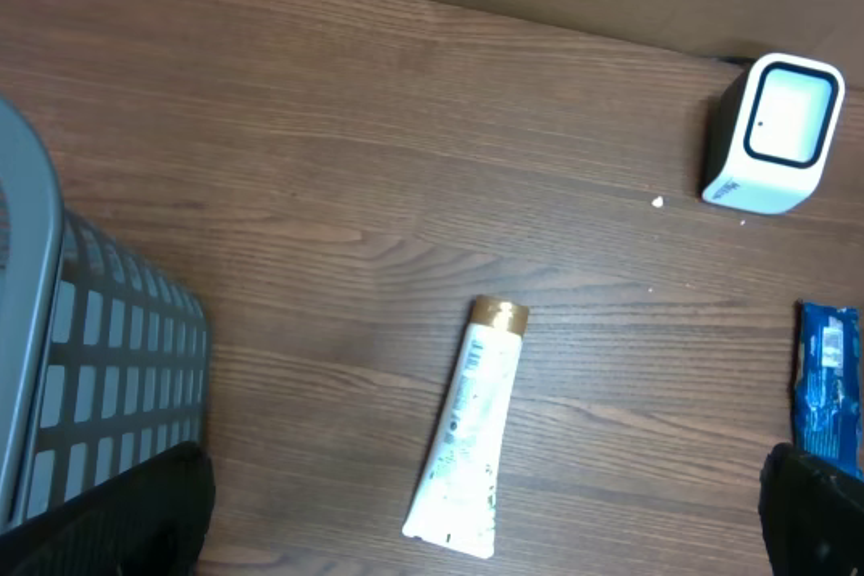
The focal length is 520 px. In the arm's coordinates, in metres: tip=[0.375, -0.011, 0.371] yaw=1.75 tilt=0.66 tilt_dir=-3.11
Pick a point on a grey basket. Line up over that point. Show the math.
Grey basket: at (84, 329)
Where the gripper would land: (428, 406)
Error right in the picture ~ -0.165 m
Error up in the picture ~ 0.040 m
Picture right, in the arm's axes = (cos(yaw), sin(yaw)) = (cos(1.75), sin(1.75)) = (-0.178, 0.984)
Picture up, in the arm's axes = (-sin(yaw), cos(yaw)) = (-0.984, -0.178)
Move = error right * picture right + error up * picture up = -0.165 * (-0.178, 0.984) + 0.040 * (-0.984, -0.178) = (-0.010, -0.169) m
Goal = tip + move = (0.375, -0.011) + (-0.010, -0.169) = (0.365, -0.180) m
Distance to move = sqrt((-0.010)**2 + (-0.169)**2) = 0.169 m
Lined up to begin with (within 0.02 m)? 0.169 >= 0.02, so no
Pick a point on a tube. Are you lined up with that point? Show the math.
Tube: at (449, 520)
Where the gripper would land: (428, 406)
Error right in the picture ~ 0.020 m
Error up in the picture ~ -0.092 m
Picture right, in the arm's axes = (cos(yaw), sin(yaw)) = (cos(1.75), sin(1.75)) = (-0.178, 0.984)
Picture up, in the arm's axes = (-sin(yaw), cos(yaw)) = (-0.984, -0.178)
Move = error right * picture right + error up * picture up = 0.020 * (-0.178, 0.984) + (-0.092) * (-0.984, -0.178) = (0.087, 0.036) m
Goal = tip + move = (0.375, -0.011) + (0.087, 0.036) = (0.462, 0.025) m
Distance to move = sqrt(0.087**2 + 0.036**2) = 0.094 m
Lined up (within 0.02 m)? 0.094 >= 0.02, so no
